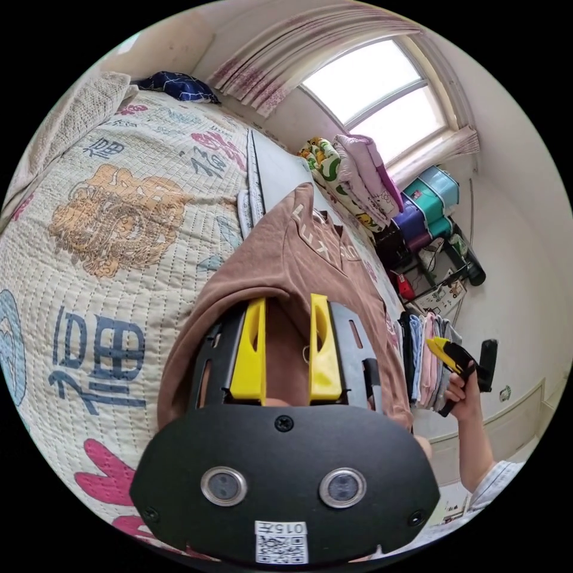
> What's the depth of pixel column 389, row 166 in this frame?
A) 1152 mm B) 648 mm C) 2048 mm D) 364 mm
C
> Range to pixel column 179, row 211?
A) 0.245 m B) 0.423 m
A
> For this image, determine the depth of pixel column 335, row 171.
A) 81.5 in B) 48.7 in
B
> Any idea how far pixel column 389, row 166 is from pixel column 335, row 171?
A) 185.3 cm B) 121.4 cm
A
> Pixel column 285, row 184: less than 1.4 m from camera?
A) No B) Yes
B
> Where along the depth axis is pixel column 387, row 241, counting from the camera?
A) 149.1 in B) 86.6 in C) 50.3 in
B
